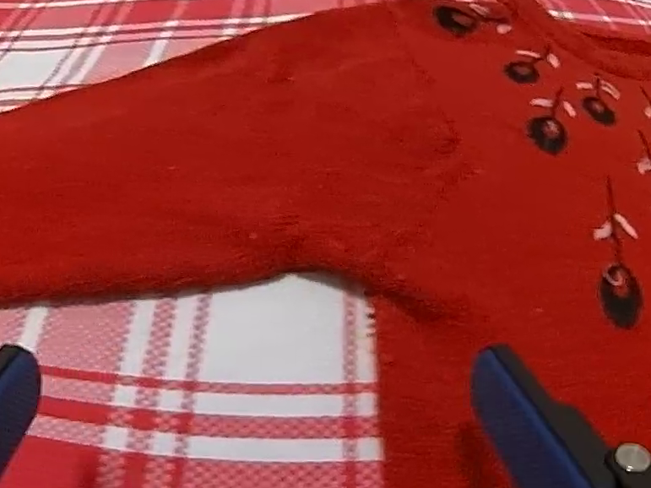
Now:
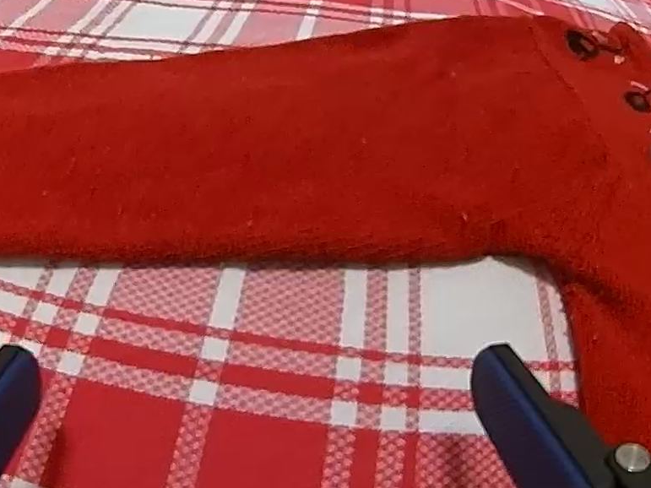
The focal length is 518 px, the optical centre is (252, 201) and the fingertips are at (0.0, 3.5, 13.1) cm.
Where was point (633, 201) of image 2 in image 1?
[481, 189]
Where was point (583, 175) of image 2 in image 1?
[414, 168]
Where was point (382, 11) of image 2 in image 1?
[238, 20]
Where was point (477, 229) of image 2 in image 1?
[267, 246]
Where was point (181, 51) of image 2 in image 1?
[34, 97]
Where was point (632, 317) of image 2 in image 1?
[452, 327]
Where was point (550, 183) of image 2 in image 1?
[369, 183]
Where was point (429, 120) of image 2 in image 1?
[247, 131]
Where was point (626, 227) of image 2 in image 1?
[463, 222]
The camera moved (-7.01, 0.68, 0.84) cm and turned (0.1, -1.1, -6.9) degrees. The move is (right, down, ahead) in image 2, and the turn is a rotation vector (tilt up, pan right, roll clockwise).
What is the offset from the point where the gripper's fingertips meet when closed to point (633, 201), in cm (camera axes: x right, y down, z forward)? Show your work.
Same point in image 1: (481, 189)
Lens distortion: too large to triangulate
Depth ≈ 18.0 cm
Right of the camera ≈ 16.6 cm
Down from the camera ≈ 0.0 cm
From the fingertips = (right, down, depth) − fingertips = (16.6, 0.0, 18.0) − (0.0, 3.5, 13.1) = (16.6, -3.5, 4.9) cm
If I closed now, would that point be between the fingertips? no
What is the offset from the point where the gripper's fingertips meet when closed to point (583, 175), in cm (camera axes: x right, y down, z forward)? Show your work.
Same point in image 1: (414, 168)
Lens distortion: too large to triangulate
Depth ≈ 18.8 cm
Right of the camera ≈ 14.1 cm
Down from the camera ≈ -1.1 cm
From the fingertips = (right, down, depth) − fingertips = (14.1, -1.1, 18.8) − (0.0, 3.5, 13.1) = (14.1, -4.6, 5.7) cm
If I closed now, would that point be between the fingertips? no
